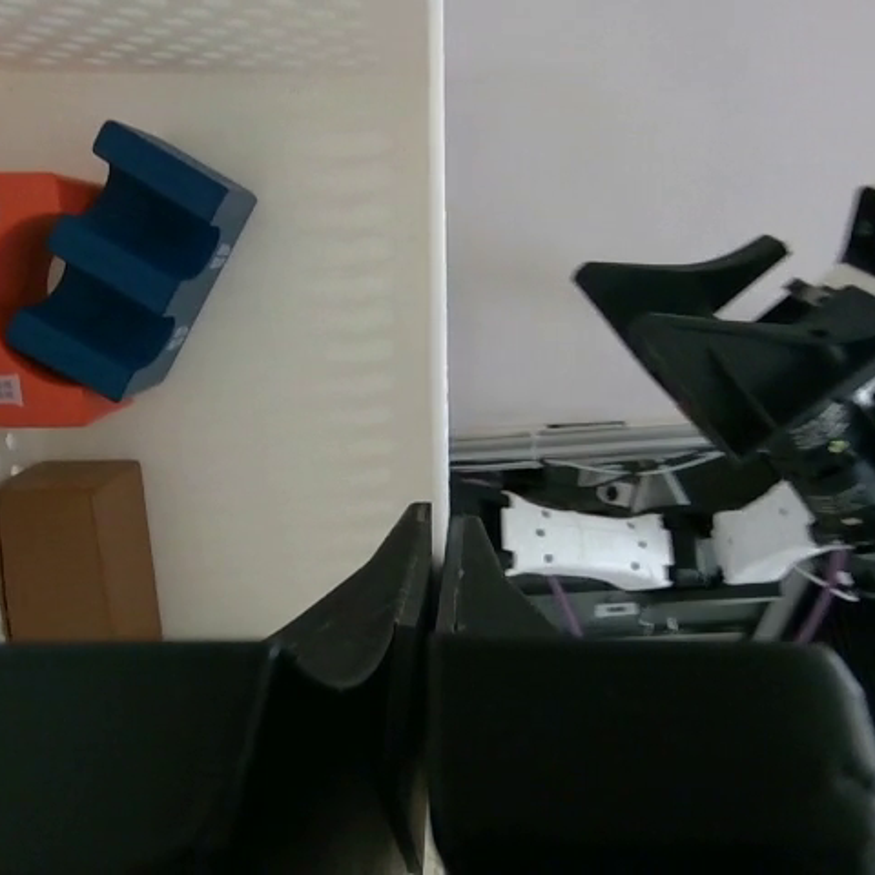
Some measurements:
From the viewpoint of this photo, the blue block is 18 centimeters away.
